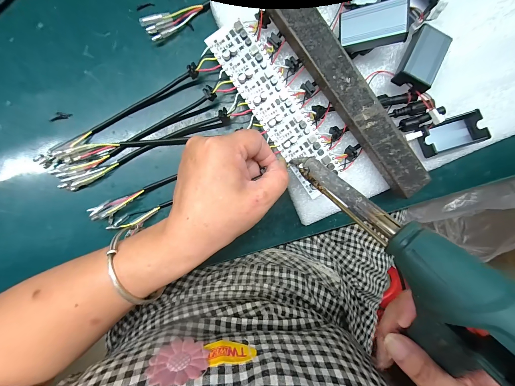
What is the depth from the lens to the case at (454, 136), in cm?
21.9
